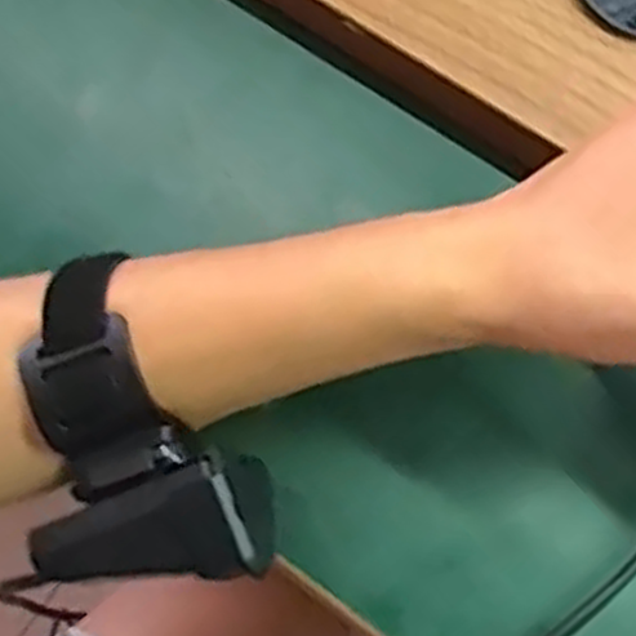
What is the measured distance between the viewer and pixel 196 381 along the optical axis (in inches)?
12.30

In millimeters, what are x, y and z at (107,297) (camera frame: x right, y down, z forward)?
(-66, -7, 311)

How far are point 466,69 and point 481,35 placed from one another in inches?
0.68

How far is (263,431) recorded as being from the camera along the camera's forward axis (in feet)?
1.198

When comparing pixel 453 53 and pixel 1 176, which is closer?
pixel 453 53

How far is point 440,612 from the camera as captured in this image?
0.368 metres

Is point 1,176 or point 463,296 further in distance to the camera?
point 1,176

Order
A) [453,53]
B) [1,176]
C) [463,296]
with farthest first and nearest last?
[1,176], [453,53], [463,296]

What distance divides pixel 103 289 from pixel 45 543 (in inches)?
3.24

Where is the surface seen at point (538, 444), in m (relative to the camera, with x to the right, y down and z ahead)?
(0.081, 0.045, 0.382)

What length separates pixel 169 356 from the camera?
0.999ft

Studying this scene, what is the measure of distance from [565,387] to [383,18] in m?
0.160

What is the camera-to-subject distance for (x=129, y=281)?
1.039 ft

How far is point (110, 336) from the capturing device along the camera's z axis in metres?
0.306

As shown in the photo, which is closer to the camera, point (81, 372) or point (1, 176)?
point (81, 372)

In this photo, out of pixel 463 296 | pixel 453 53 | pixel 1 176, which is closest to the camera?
pixel 463 296

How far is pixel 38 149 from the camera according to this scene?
1.384 ft

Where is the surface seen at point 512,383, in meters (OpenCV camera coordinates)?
(0.072, 0.023, 0.384)

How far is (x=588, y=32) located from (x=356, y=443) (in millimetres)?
190

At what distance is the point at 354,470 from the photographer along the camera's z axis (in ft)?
1.228

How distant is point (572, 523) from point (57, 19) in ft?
0.958

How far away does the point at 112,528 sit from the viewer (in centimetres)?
32.1
